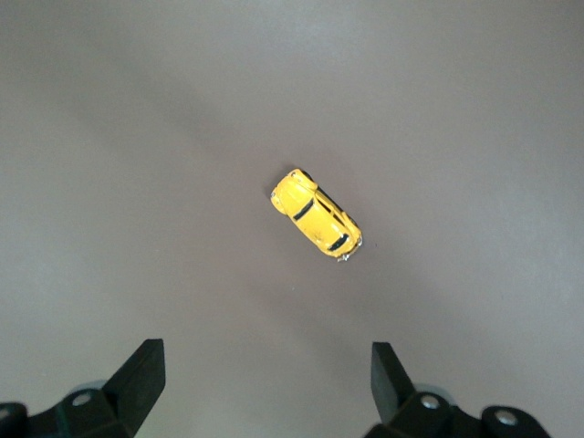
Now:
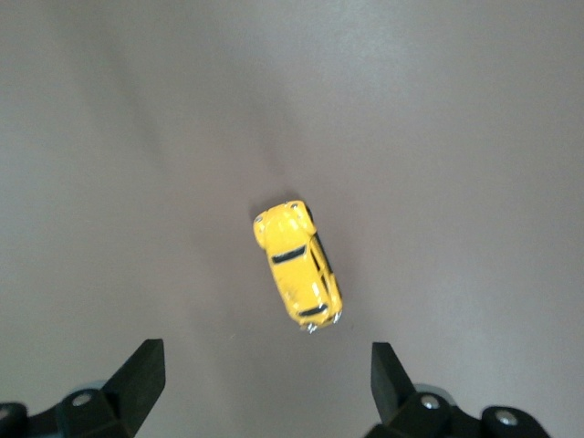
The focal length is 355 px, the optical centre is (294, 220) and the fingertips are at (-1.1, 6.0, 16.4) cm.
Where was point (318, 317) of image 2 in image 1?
[345, 245]
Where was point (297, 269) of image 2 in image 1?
[313, 217]
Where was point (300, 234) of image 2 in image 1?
[306, 192]
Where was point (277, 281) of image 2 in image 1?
[304, 231]
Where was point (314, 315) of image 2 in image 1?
[341, 245]
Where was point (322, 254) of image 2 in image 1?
[328, 199]
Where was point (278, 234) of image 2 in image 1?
[291, 199]
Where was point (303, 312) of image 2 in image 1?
[332, 246]
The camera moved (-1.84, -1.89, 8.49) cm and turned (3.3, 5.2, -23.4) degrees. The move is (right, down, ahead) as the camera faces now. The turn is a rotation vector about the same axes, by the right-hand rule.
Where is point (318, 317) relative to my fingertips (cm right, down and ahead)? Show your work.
In image 1: (345, 245)
Lens distortion: small
With the camera's turn undone = (345, 245) rotated by (-3.3, -5.2, 23.4) degrees = (295, 277)
Parallax in y = 277 - 317 = -40 px
Pixels from centre = 277 - 220 = 57 px
Depth = (focal length * move down - pixels from centre * move ahead) / parallax = (355 * (-1.89) - 57 * 8.49) / (-40) = (-670.95 - 483.93) / (-40) = -1154.88 / (-40) = 28.9 cm
Right of the camera = (x - centre x) * depth / focal length = (318 - 294) * 28.9 / 355 = 2.0 cm
Down from the camera = (y - centre y) * depth / focal length = (317 - 220) * 28.9 / 355 = 7.9 cm
Offset = (right, down, depth) - fingertips = (2.0, 7.9, 28.9) - (-1.1, 6.0, 16.4) = (3.1, 1.9, 12.5) cm
Between the fingers? no
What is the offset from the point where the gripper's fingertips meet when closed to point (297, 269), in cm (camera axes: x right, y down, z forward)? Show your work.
In image 1: (313, 217)
Lens distortion: small
With the camera's turn undone = (313, 217) rotated by (-3.3, -5.2, 23.4) degrees = (277, 238)
Parallax in y = 238 - 269 = -31 px
Pixels from centre = 238 - 220 = 18 px
Depth = (focal length * move down - pixels from centre * move ahead) / parallax = (355 * (-1.89) - 18 * 8.49) / (-31) = (-670.95 - 152.82) / (-31) = -823.77 / (-31) = 26.6 cm
Right of the camera = (x - centre x) * depth / focal length = (297 - 294) * 26.6 / 355 = 0.2 cm
Down from the camera = (y - centre y) * depth / focal length = (269 - 220) * 26.6 / 355 = 3.7 cm
Offset = (right, down, depth) - fingertips = (0.2, 3.7, 26.6) - (-1.1, 6.0, 16.4) = (1.3, -2.3, 10.2) cm
Between the fingers? no
